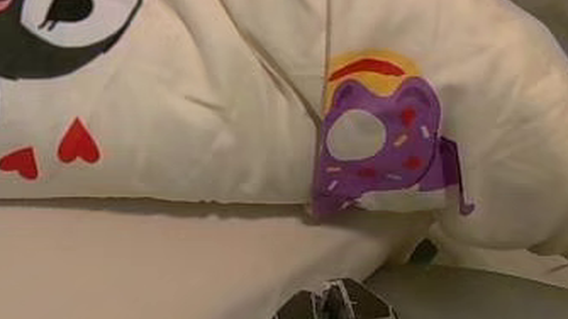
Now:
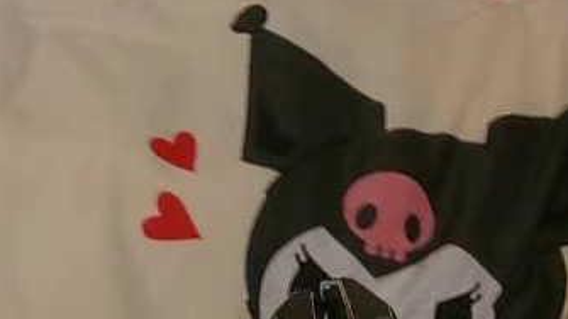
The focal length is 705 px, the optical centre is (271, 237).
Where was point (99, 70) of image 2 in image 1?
out of view
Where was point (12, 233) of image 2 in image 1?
out of view
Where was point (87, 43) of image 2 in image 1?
out of view
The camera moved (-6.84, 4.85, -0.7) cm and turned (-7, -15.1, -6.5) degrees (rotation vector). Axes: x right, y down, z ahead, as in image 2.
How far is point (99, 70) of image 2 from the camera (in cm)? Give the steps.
Match in image 1: out of view, so can't triangulate
Depth by eye ~ 34.3 cm
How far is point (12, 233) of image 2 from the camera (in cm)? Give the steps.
Match in image 1: out of view, so can't triangulate
Depth by eye ~ 30.9 cm
